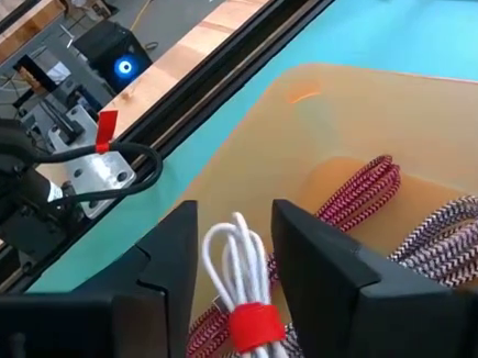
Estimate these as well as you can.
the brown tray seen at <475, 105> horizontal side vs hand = right
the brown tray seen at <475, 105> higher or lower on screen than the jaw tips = higher
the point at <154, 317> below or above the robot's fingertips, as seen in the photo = below
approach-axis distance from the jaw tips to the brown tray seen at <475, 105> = 35 mm
